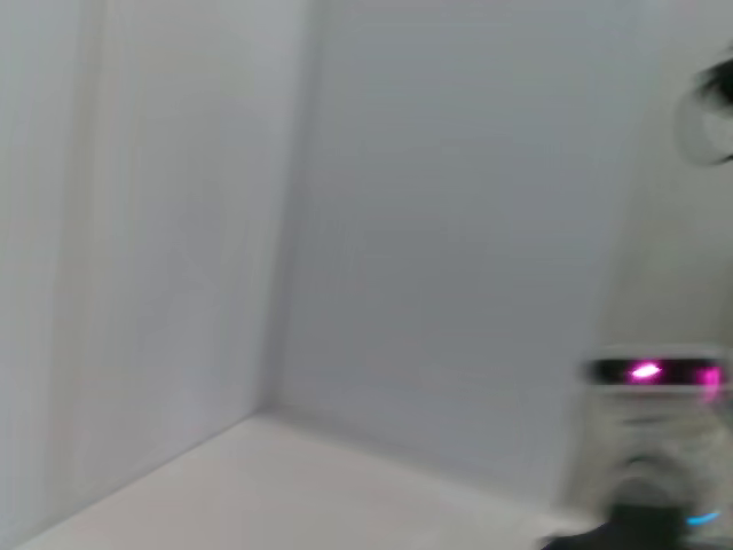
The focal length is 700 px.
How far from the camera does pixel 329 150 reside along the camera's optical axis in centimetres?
82.8

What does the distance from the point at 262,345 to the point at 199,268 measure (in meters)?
0.153

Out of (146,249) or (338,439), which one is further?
(338,439)

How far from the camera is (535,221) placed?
2.527ft

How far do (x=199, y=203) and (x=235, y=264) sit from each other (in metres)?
0.124

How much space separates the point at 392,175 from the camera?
2.655 feet

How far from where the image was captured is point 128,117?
0.601m

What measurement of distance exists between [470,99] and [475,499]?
1.503ft

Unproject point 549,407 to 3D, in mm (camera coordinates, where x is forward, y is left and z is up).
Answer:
(795, -216, -147)

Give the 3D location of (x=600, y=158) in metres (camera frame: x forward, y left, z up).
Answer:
(0.756, -0.260, 0.129)

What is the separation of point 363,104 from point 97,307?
0.385m

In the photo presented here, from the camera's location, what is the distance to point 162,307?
0.706 metres

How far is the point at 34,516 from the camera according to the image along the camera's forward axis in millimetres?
590

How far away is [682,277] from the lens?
33.82 inches

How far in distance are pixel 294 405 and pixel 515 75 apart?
0.467 m

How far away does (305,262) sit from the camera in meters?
0.844

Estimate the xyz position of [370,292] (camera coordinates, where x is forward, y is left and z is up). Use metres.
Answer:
(0.826, -0.014, -0.017)

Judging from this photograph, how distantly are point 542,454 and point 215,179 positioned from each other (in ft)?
1.580

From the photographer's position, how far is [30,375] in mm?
545

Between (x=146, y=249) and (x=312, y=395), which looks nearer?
(x=146, y=249)

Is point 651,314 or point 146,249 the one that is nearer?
point 146,249
